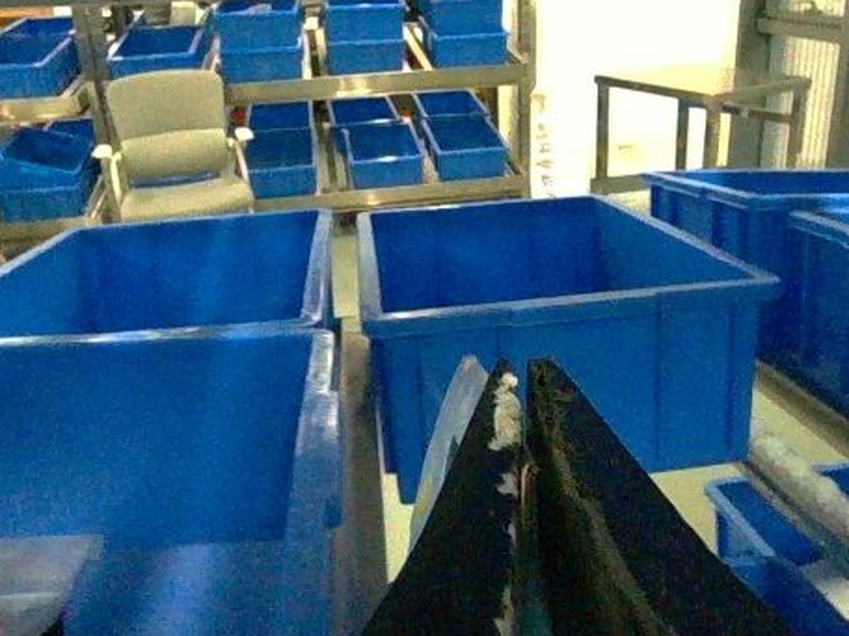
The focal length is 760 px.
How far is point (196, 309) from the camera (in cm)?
96.4
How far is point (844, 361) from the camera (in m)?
0.68
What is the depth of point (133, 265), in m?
0.94
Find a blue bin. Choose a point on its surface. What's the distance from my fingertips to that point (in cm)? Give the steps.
Where the fingertips would meet: at (521, 383), depth ≈ 10.0 cm
Blue bin: at (674, 378), depth ≈ 64.2 cm
Ahead = object depth - fingertip depth = 64.2 - 10.0 = 54.2 cm
Right of the fingertips ≈ 17.8 cm
Down from the fingertips ≈ 11.9 cm
Distance = sqrt(ahead^2 + right^2 + down^2) = sqrt(54.2^2 + 17.8^2 + 11.9^2) = 58.3 cm
